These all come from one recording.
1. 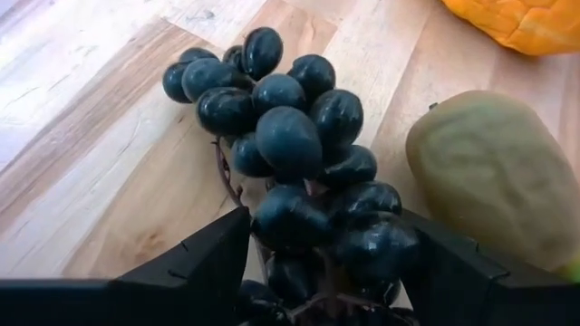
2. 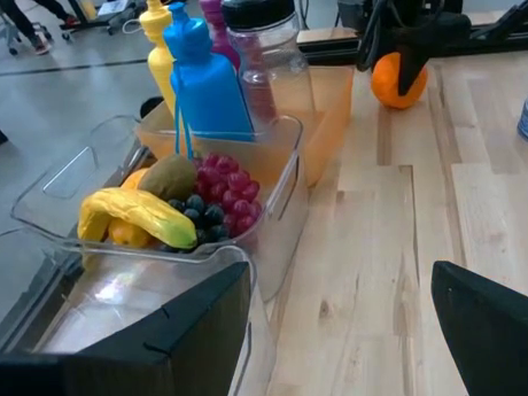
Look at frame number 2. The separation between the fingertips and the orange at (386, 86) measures 433 mm.
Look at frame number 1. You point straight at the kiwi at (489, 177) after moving 56 mm right and 18 mm up.
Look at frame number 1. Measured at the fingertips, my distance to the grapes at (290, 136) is 37 mm.
